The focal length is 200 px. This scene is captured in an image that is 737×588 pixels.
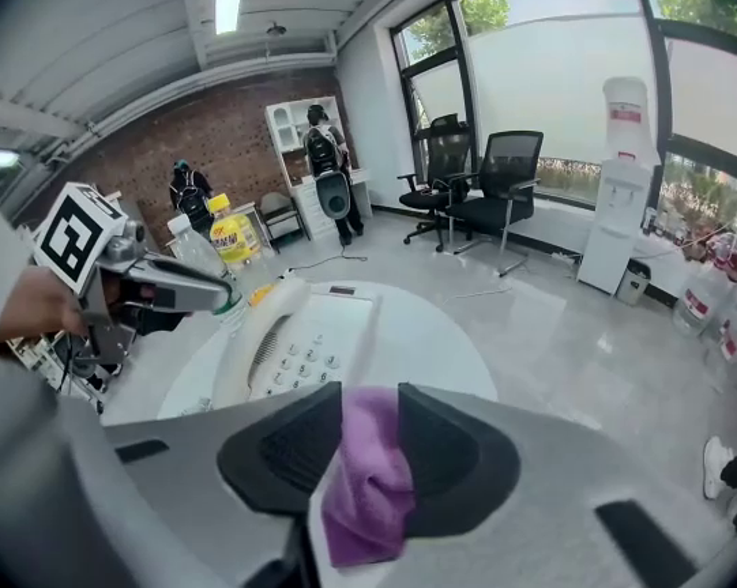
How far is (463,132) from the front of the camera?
145.8 centimetres

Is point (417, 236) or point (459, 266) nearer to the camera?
point (459, 266)

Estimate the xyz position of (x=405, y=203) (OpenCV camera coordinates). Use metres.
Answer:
(0.344, -0.844, 1.792)

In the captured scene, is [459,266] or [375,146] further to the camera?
[375,146]

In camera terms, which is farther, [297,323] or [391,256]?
[391,256]

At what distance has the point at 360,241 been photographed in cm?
239.2

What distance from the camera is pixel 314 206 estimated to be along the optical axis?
8.488ft

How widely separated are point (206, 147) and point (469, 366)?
3587mm

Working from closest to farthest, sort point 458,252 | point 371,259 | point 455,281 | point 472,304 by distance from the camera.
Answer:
point 472,304 → point 455,281 → point 458,252 → point 371,259

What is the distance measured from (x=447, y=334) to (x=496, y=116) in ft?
7.87

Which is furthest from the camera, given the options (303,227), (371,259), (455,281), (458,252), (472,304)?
(303,227)

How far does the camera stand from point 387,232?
2.44m

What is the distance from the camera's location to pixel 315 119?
5.340 feet

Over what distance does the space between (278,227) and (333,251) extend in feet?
4.30

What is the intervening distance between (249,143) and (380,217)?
2.24 m

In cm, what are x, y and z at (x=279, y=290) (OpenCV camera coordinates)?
(-11.7, -0.4, 26.0)

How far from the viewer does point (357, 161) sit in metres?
3.09

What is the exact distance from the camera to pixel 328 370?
0.21 meters

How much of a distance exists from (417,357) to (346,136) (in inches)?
147.35

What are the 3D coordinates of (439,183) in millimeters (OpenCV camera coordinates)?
(722, -1125, 1858)

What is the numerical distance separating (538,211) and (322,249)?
2285 millimetres

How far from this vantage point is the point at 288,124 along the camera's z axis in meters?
2.18

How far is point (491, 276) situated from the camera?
54.46 inches
